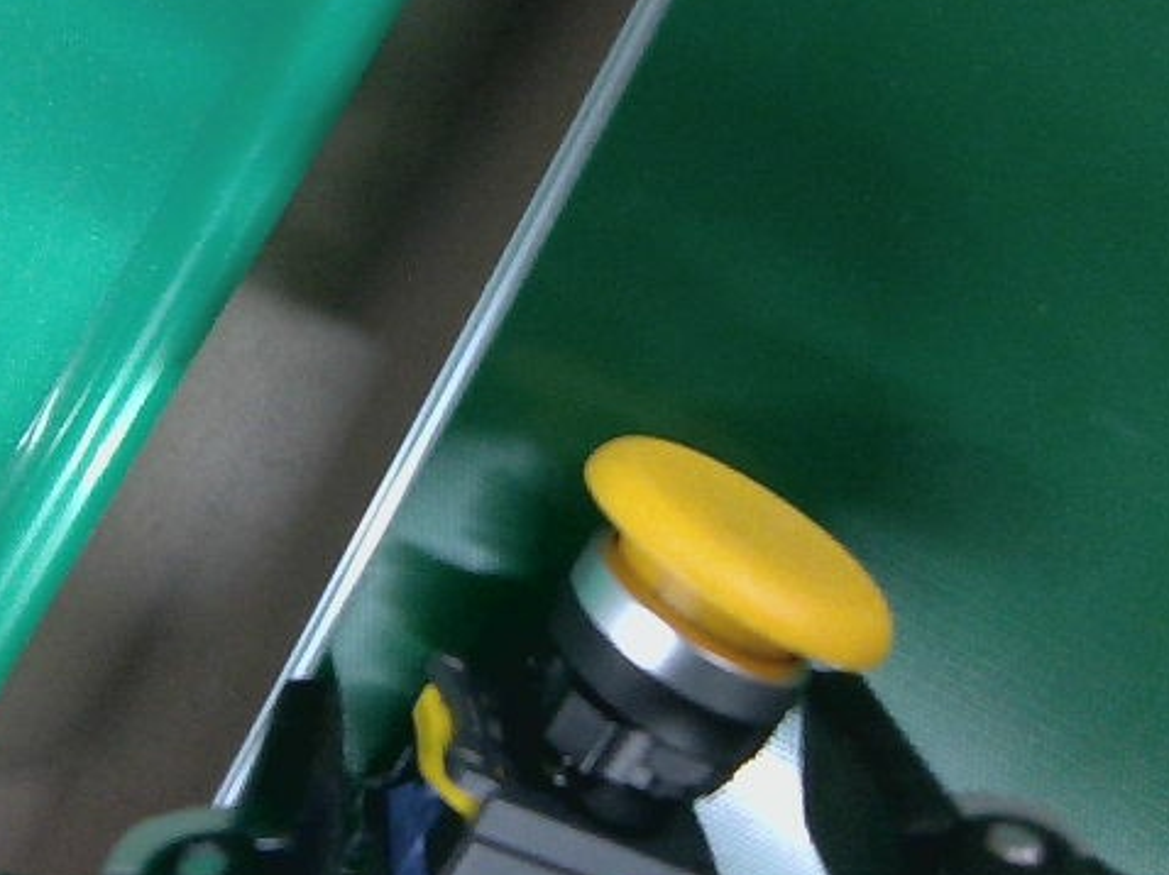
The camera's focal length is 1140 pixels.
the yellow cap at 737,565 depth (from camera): 13.1 centimeters
